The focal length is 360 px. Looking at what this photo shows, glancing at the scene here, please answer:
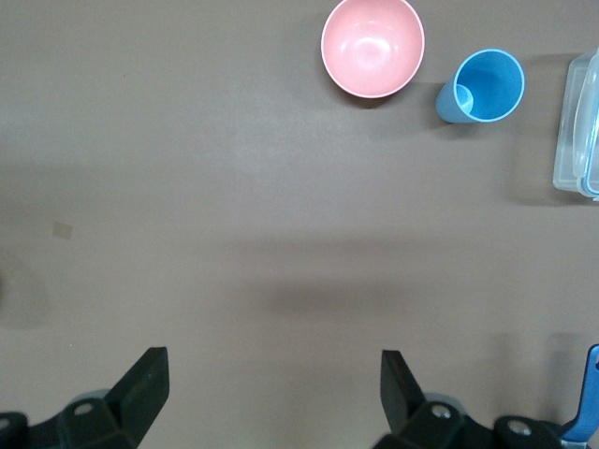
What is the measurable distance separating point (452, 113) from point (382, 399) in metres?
0.419

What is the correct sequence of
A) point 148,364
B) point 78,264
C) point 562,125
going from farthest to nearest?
point 78,264
point 562,125
point 148,364

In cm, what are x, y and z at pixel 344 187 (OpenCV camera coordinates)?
(6.4, -5.8, 54.4)

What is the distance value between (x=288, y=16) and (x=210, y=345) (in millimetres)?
516

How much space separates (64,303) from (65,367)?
0.112m

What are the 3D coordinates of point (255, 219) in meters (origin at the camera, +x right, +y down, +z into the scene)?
(-0.070, -0.010, 0.555)

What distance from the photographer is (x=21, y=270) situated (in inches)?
22.86

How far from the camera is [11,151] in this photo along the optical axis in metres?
0.555

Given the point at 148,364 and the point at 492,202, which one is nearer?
the point at 148,364

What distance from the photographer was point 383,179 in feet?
1.774

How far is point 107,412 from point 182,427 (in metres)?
0.596

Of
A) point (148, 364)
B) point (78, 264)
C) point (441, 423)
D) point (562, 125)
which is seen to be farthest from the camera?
point (78, 264)

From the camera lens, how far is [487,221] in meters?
0.544

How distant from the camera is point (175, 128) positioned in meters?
0.541

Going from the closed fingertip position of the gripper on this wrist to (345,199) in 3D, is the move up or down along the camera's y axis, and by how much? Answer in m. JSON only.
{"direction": "up", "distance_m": 0.099}

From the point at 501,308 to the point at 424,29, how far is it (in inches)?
17.07

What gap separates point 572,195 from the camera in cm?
53.4

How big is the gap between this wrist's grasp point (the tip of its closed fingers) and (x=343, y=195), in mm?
403

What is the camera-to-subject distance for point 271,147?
1.771 feet

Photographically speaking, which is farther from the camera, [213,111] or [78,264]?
[78,264]

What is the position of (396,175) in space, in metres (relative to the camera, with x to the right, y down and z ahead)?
(0.141, -0.075, 0.539)

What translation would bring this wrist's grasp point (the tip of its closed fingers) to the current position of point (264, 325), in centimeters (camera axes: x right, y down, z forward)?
(-4.9, 9.9, 41.4)

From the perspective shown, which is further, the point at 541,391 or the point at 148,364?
the point at 541,391

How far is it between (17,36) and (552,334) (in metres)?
0.932

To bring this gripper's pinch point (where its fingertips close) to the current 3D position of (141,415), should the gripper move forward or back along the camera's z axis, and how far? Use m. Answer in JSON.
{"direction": "back", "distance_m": 0.039}

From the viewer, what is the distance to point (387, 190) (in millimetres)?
543

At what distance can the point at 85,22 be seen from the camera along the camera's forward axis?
52.5cm
